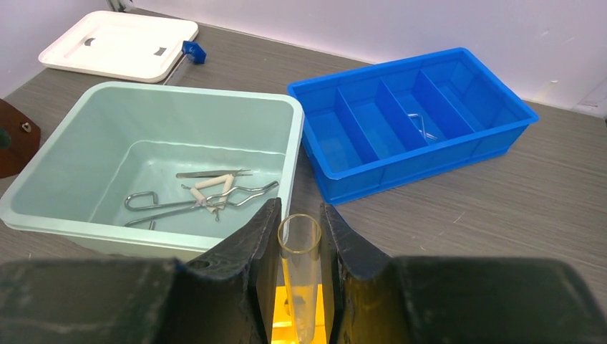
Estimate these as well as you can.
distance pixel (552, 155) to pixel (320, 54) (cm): 48.6
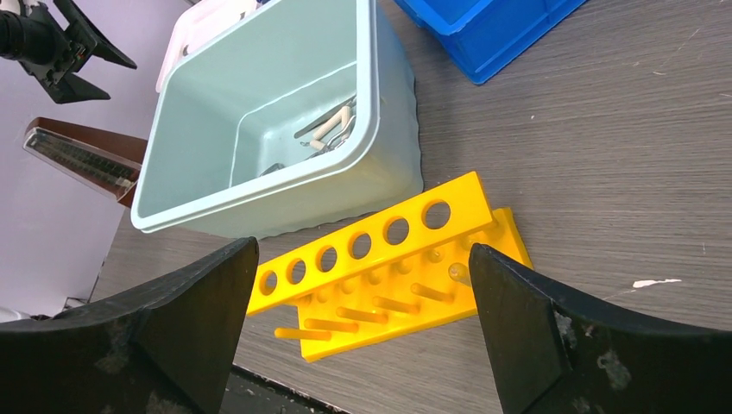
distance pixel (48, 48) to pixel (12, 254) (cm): 38.3
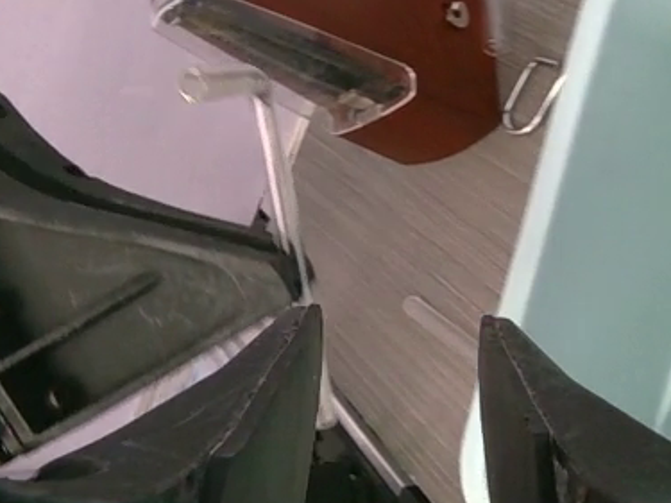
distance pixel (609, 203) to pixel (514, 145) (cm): 19.5
